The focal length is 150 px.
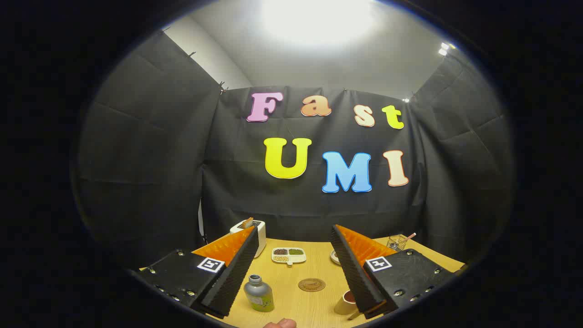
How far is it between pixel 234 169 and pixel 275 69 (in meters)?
2.054

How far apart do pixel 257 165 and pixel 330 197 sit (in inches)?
19.56

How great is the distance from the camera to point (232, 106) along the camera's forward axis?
39.00 inches

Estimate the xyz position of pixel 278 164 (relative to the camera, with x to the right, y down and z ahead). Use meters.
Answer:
(-0.114, -0.039, 0.902)

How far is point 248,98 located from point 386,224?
147.1cm

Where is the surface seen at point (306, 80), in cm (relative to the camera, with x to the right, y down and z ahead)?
(15.5, -166.2, 202.2)

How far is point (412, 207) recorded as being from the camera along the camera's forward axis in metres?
0.796

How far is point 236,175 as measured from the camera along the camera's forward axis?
89.3 centimetres

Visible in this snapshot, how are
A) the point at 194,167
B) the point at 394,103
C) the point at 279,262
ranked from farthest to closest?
the point at 394,103 → the point at 194,167 → the point at 279,262

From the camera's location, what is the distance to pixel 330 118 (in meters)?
0.963

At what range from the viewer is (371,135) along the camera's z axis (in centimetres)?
92.5

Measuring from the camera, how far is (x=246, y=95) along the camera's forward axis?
1010mm

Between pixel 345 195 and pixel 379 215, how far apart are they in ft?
0.937

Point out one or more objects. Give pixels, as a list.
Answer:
- coaster (312, 284)
- cup (345, 301)
- bottle (259, 294)

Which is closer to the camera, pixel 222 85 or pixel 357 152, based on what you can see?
pixel 357 152

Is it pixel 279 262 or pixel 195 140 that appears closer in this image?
pixel 279 262

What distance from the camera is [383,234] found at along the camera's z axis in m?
0.787

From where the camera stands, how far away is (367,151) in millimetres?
904
